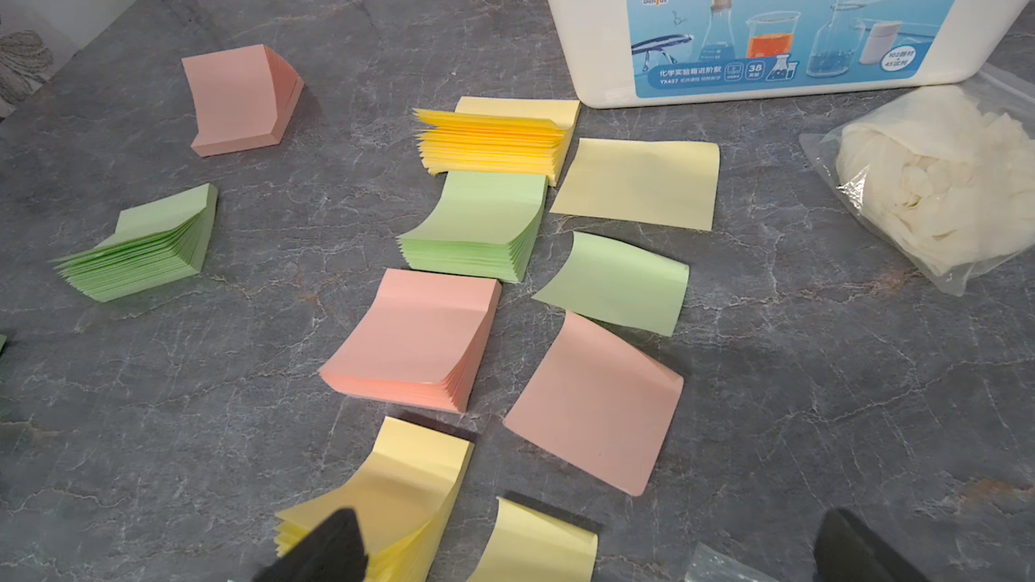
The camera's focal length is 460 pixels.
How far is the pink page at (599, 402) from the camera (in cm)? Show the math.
Physical size ~ 7.6 cm
Edges: (538, 368), (663, 439)
Size in the image = sqrt((663 - 538)**2 + (439 - 368)**2) = 144 px
Distance = focal length * physical size / size in the image = 460 * 7.6 / 144 = 24.3 cm
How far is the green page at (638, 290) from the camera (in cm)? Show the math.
Physical size ~ 7.7 cm
Edges: (563, 265), (682, 305)
Size in the image = sqrt((682 - 563)**2 + (305 - 265)**2) = 126 px
Distance = focal length * physical size / size in the image = 460 * 7.7 / 126 = 28.1 cm
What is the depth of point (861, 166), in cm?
27.0
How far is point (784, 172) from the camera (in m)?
0.309
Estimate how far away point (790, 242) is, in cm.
28.3
